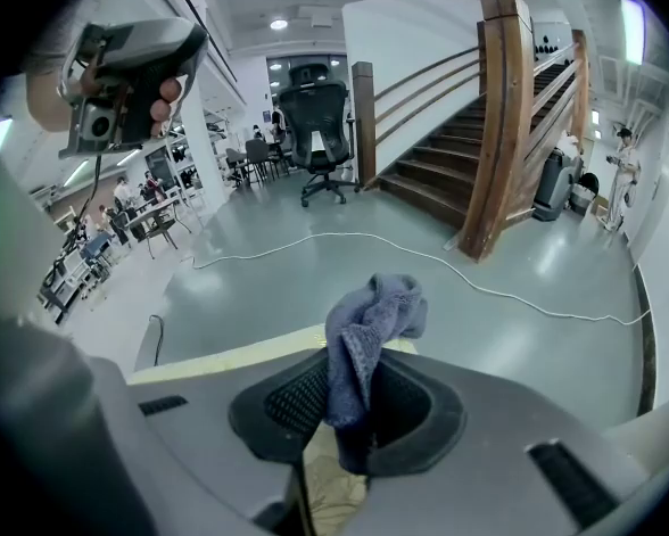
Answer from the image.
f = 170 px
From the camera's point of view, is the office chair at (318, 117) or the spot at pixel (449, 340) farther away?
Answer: That would be the office chair at (318, 117).
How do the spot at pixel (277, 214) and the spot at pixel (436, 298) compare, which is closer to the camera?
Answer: It looks like the spot at pixel (436, 298) is nearer.
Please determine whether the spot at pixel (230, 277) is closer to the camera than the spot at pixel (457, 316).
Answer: No.
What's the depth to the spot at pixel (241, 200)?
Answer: Close to 223.0 centimetres.
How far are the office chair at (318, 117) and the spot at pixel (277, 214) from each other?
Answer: 89.8 centimetres or so.
